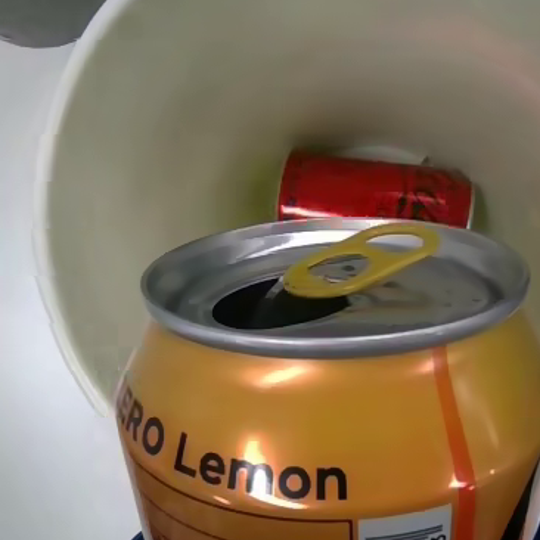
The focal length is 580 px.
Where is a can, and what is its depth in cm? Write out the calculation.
Position in the image: (306, 183)
Edges: (280, 184), (473, 192)
Size in pixels = √((473 − 280)² + (192 − 184)²) = 193 px
Actual size ≈ 11.6 cm
Distance from the camera = focal length × actual size / size in pixels = 580 × 11.6 / 193 = 34.9 cm
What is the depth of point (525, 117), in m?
0.25
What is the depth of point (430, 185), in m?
0.34
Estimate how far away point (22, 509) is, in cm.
43.9
